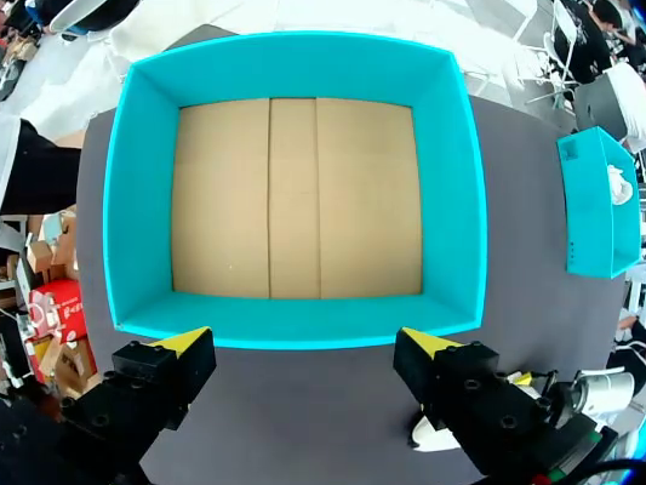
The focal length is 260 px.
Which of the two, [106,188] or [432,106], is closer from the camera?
[106,188]

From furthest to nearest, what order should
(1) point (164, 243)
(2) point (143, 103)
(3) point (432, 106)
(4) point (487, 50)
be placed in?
(4) point (487, 50) > (1) point (164, 243) > (3) point (432, 106) > (2) point (143, 103)

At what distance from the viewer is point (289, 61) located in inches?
9.32

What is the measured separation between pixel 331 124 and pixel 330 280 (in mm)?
214

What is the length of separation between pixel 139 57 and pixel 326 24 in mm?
376

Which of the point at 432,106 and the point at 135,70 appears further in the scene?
the point at 432,106

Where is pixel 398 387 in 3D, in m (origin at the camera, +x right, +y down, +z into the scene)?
(0.125, 0.234, 0.356)

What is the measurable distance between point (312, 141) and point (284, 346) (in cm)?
25.8

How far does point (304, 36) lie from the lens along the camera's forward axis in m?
0.196

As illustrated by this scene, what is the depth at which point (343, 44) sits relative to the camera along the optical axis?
0.208m

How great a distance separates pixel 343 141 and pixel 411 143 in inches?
4.01

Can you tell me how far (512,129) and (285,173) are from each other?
17.25 inches

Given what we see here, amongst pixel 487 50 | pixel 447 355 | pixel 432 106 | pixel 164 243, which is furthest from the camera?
pixel 487 50

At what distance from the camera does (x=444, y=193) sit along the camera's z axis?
0.279 metres

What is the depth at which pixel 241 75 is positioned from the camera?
256 mm

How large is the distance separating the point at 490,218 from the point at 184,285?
0.484 m

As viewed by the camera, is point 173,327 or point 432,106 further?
point 432,106

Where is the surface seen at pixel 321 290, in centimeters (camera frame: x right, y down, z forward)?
(-0.1, 6.3, 33.5)

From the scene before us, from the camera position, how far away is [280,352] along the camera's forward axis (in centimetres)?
34.0

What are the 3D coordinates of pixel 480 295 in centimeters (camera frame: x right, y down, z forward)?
(15.4, 5.2, 21.2)

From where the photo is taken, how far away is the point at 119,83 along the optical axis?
306 millimetres

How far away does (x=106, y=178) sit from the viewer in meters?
0.182

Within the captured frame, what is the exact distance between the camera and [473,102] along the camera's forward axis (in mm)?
351
